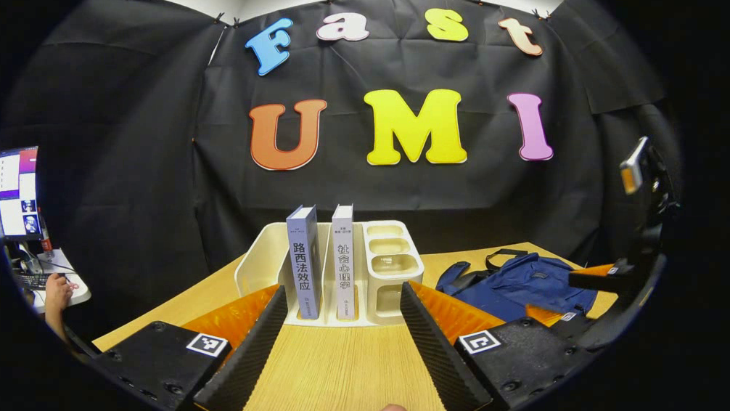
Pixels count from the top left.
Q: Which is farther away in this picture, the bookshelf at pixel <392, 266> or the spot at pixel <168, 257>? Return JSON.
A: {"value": "spot at pixel <168, 257>"}
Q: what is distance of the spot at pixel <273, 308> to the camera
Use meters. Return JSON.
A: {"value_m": 0.111}
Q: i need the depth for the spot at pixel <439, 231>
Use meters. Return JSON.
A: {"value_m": 0.757}
